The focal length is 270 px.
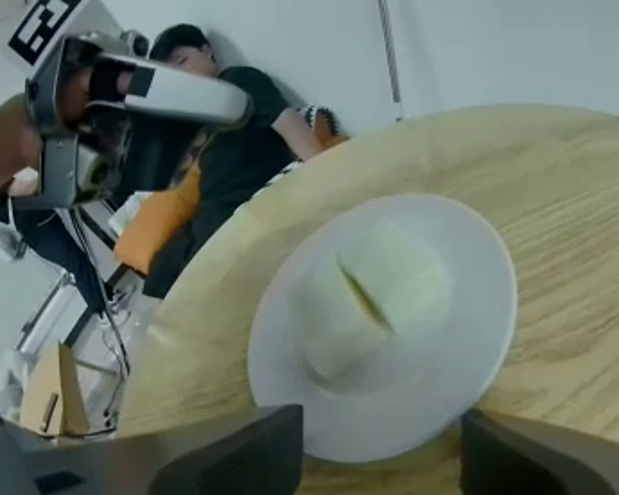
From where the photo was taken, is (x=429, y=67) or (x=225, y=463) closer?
(x=225, y=463)

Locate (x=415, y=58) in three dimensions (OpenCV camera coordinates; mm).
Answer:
(254, -528, 640)

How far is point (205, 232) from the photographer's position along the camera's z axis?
79.8 cm

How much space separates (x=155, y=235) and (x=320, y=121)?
2.235 ft

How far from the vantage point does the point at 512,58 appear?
467 millimetres

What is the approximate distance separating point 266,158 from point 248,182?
0.087 m

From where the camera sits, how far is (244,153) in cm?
80.4

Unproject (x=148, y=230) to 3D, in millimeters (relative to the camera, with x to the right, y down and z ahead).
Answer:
(-583, -70, 976)

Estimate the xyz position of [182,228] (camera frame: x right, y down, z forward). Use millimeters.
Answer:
(-419, -66, 910)

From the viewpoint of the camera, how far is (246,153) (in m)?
0.805

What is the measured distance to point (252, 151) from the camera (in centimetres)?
80.8

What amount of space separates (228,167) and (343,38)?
1.675ft

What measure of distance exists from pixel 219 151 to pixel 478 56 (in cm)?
73.7

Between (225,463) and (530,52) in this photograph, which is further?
(530,52)

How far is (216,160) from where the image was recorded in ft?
2.676

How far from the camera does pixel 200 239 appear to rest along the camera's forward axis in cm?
80.3

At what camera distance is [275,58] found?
3.071 feet

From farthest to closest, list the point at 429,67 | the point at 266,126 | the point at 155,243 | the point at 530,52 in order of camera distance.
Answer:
the point at 155,243, the point at 266,126, the point at 429,67, the point at 530,52

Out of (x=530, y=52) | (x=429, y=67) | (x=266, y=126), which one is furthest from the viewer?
(x=266, y=126)

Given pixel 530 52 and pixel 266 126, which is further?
pixel 266 126

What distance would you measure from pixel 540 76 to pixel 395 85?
399 millimetres

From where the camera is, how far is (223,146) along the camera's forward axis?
31.77 inches

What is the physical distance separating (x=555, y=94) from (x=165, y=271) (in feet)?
3.858
